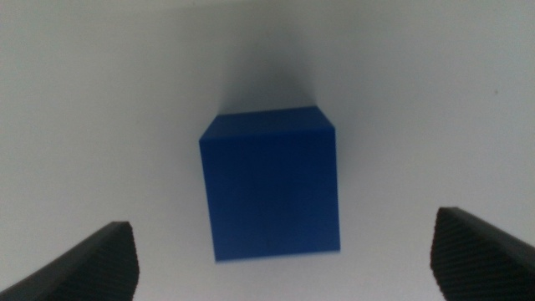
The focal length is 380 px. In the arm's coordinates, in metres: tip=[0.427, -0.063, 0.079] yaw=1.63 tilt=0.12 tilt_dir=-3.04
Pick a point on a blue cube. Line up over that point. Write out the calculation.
Blue cube: pixel (271, 188)
Where the gripper would land: (281, 211)
Offset right in the image ≈ -0.003 m
Offset up in the image ≈ 0.009 m
Image right, in the arm's axes = (cos(yaw), sin(yaw)) = (cos(1.63), sin(1.63)) = (-0.059, 0.998)
Image up, in the arm's axes = (-sin(yaw), cos(yaw)) = (-0.998, -0.059)
Move = offset right × image right + offset up × image up = -0.003 × (-0.059, 0.998) + 0.009 × (-0.998, -0.059) = (-0.009, -0.004) m
New position = tip + move = (0.427, -0.063) + (-0.009, -0.004) = (0.418, -0.067) m
Length of the move = √((-0.009)² + (-0.004)²) = 0.010 m
Lined up before the move (within 0.02 m)? 0.010 < 0.02, so yes
